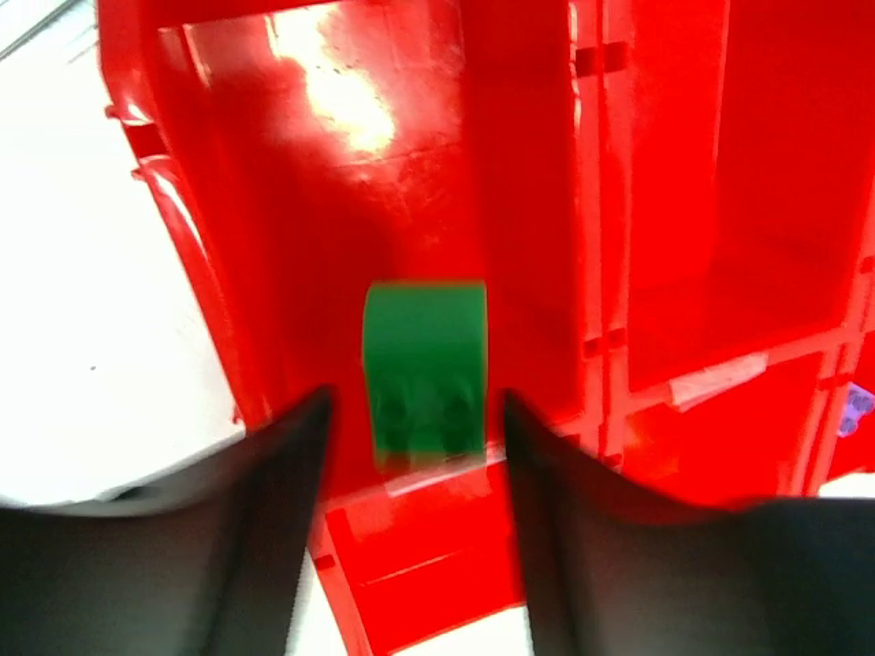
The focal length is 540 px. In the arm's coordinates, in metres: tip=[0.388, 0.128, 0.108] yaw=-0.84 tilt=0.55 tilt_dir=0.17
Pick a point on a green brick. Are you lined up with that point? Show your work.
Green brick: pixel (424, 362)
Spot straight below the gripper: (414, 395)
Gap right in the picture ≈ -0.001 m
Gap up in the picture ≈ 0.017 m
Picture right, in the arm's axes = (cos(yaw), sin(yaw)) = (cos(-0.84), sin(-0.84)) = (0.667, -0.745)
Picture up, in the arm's axes = (-sin(yaw), cos(yaw)) = (0.745, 0.667)
Move = gap right × picture right + gap up × picture up = -0.001 × (0.667, -0.745) + 0.017 × (0.745, 0.667) = (0.012, 0.012) m
New position = tip + move = (0.388, 0.128) + (0.012, 0.012) = (0.400, 0.140) m
Distance to move = √(0.012² + 0.012²) = 0.017 m
Lined up (within 0.02 m)? 0.017 < 0.02, so yes
